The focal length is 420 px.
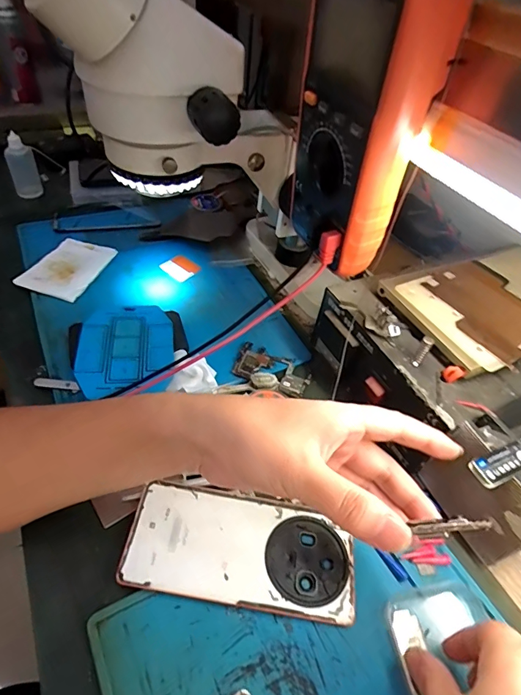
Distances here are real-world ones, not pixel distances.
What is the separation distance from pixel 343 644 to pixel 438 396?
17.9 centimetres

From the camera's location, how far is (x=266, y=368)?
423mm

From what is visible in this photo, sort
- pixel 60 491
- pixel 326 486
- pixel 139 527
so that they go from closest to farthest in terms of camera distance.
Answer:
pixel 326 486 → pixel 60 491 → pixel 139 527

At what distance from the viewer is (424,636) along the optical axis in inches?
10.81

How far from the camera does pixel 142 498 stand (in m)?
0.31

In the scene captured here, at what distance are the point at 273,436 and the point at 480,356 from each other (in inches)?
7.48

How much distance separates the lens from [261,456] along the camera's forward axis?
8.57 inches

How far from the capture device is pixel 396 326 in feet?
1.15

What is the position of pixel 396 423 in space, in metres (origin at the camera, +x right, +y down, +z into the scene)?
(0.082, 0.047, 0.255)

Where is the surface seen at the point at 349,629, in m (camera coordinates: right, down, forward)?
(0.058, 0.186, 0.274)

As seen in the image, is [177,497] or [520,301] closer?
[177,497]

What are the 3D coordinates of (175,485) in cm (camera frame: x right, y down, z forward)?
(-6.7, 10.8, 32.3)

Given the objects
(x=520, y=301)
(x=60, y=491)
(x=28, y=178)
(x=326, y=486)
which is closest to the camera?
(x=326, y=486)

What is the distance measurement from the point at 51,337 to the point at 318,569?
1.068 ft

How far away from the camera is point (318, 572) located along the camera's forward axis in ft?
0.97

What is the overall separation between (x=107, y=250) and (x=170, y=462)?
1.210 ft

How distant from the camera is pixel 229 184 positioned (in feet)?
2.17

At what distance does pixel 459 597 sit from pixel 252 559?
0.477ft

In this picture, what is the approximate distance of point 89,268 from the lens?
19.53 inches

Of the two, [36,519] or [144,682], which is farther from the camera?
[36,519]

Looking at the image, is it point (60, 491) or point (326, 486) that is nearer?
point (326, 486)

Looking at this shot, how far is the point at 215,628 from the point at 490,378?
0.27m

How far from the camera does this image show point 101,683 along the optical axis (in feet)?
0.79
